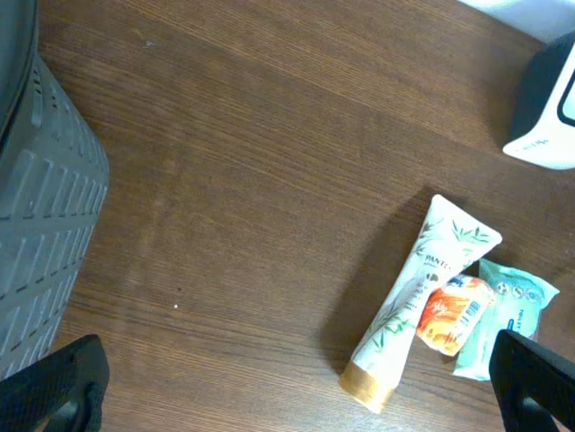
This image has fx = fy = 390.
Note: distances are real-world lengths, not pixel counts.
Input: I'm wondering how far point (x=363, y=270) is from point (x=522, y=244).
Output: ~19.2 centimeters
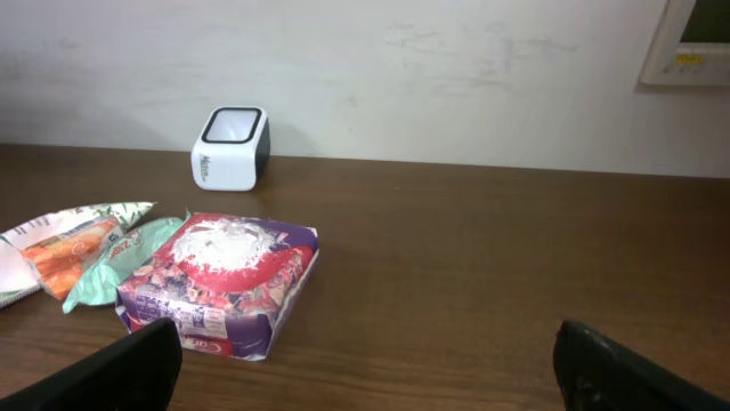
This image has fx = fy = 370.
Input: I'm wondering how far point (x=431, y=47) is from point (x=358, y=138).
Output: ~18.0 centimeters
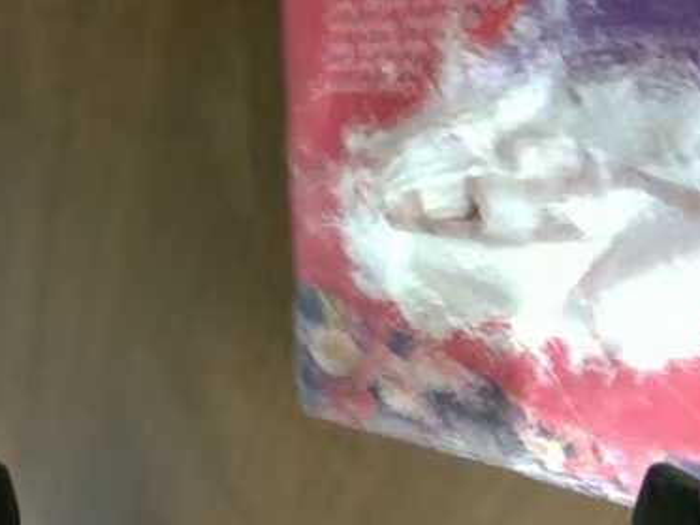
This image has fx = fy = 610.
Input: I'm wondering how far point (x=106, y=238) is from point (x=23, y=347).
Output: ~9.7 centimeters
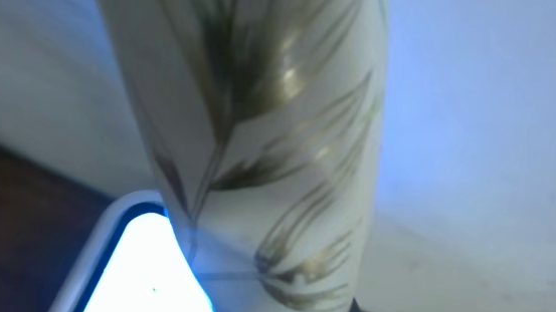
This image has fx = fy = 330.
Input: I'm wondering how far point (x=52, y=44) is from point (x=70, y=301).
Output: ~13.3 centimeters
